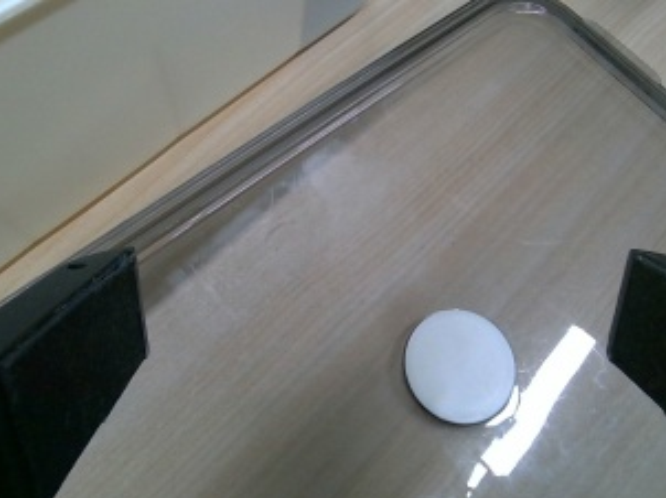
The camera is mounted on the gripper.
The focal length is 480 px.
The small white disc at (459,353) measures 3.5 centimetres across.
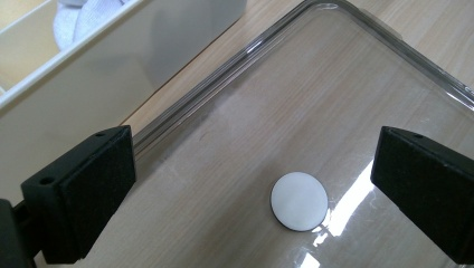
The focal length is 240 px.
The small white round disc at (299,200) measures 3.5 centimetres across.
